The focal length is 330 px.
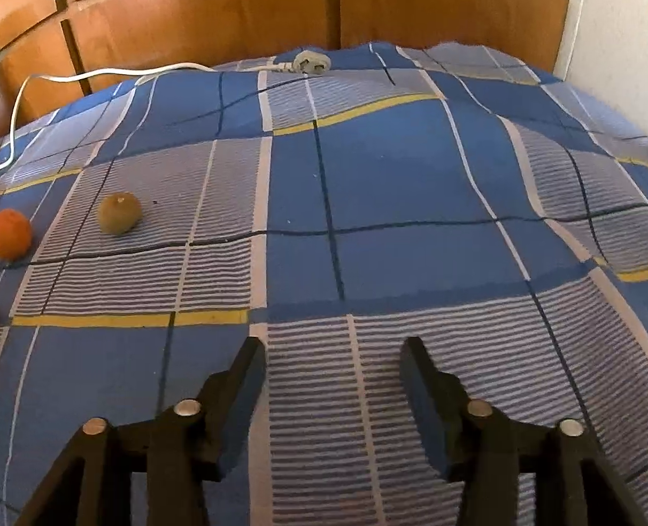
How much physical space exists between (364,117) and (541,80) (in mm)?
305

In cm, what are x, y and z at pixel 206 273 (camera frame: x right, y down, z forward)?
(-5.7, 0.5, 15.4)

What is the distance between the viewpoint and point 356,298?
5.59 inches

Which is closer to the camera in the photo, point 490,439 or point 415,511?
point 490,439

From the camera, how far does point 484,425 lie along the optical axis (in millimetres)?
66

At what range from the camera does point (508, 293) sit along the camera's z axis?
5.49 inches

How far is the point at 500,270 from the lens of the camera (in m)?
0.148

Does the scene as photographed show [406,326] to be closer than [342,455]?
No

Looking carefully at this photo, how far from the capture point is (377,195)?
18.6 cm

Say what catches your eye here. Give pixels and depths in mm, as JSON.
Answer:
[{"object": "plug", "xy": [309, 62], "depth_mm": 284}]

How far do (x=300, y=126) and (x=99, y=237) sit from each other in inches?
6.46

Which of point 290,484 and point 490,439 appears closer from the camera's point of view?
point 490,439

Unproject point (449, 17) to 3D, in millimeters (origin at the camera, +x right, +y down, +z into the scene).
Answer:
(176, -349, 346)

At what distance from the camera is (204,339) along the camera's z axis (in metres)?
0.131

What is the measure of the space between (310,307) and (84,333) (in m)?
0.117

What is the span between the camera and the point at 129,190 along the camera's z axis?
8.03 inches

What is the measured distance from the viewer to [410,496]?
0.286 feet

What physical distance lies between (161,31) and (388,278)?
44.6 centimetres
